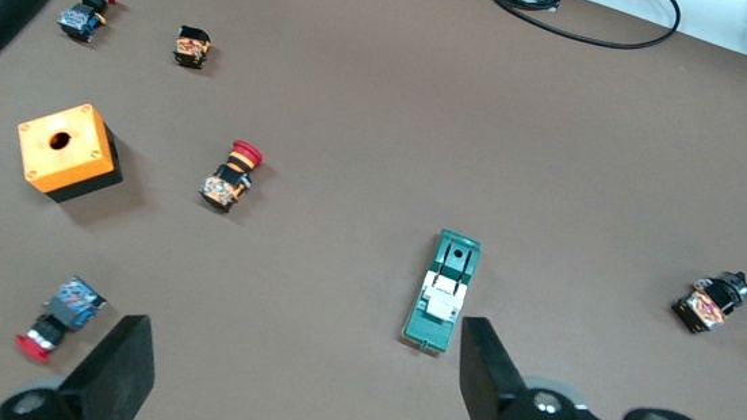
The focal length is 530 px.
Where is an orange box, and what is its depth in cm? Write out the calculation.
Position in the image: (68, 145)
Edge pixels: (55, 112), (80, 194)
Apparent size = √((80 − 55)² + (194 − 112)²) = 86 px
Real size ≈ 9.3 cm
Distance from the camera = focal length × real size ÷ apparent size = 530 × 9.3 ÷ 86 = 57.3 cm
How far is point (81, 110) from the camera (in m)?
0.570
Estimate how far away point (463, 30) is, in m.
0.716
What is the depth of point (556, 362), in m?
0.529
